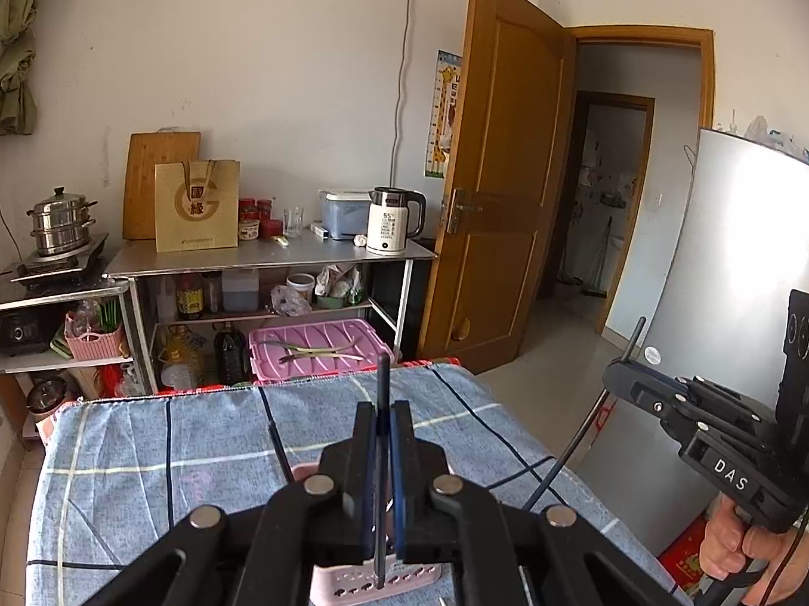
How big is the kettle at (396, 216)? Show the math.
Physical size ≈ 24.1 cm
Opposite edges: (394, 254), (398, 188)
Size in pixels = √((398 − 394)² + (254 − 188)²) = 66 px
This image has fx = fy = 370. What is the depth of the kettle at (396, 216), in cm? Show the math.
Depth = focal length × physical size ÷ size in pixels = 370 × 24.1 ÷ 66 = 135.1 cm
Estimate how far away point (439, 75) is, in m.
1.518
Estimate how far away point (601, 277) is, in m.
3.579
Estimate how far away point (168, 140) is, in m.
1.153
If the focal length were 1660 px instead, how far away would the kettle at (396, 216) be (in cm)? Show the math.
Depth = focal length × physical size ÷ size in pixels = 1660 × 24.1 ÷ 66 = 606.2 cm
